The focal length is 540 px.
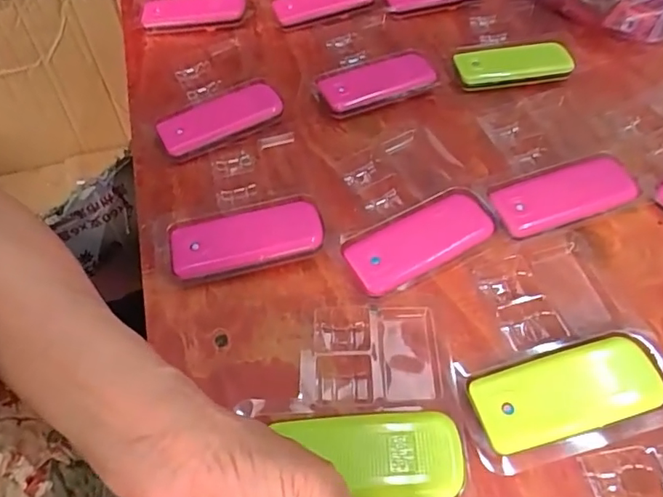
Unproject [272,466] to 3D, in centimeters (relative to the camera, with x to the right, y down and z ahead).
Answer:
(-2.3, 8.4, 21.1)

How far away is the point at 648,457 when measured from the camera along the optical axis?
0.980 feet

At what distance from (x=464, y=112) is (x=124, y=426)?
37.5 cm

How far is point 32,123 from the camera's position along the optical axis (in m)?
0.855

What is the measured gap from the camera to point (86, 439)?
8.90 inches

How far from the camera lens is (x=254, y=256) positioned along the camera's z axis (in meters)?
0.369

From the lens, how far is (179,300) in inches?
14.16

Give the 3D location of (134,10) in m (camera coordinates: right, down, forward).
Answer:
(-0.203, -0.246, 0.537)

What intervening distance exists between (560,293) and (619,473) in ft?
0.365

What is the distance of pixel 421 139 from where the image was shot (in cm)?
42.9

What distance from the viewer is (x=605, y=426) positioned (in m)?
0.306

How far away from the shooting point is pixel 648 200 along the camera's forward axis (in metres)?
0.401

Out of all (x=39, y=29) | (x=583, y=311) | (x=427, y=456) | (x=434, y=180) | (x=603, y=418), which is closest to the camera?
(x=427, y=456)

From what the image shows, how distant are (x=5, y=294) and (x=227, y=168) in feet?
0.695

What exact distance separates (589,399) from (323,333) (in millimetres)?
157

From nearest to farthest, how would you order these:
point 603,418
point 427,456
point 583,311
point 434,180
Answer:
point 427,456 < point 603,418 < point 583,311 < point 434,180

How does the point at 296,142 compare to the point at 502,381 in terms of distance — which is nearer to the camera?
the point at 502,381

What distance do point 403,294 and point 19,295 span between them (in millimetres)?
221

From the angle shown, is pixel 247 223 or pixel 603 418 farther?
pixel 247 223

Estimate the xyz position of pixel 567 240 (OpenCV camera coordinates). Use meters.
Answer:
(0.165, -0.006, 0.382)

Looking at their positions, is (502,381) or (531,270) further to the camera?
(531,270)

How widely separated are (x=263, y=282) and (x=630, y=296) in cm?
24.8

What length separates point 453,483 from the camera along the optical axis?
27.3cm
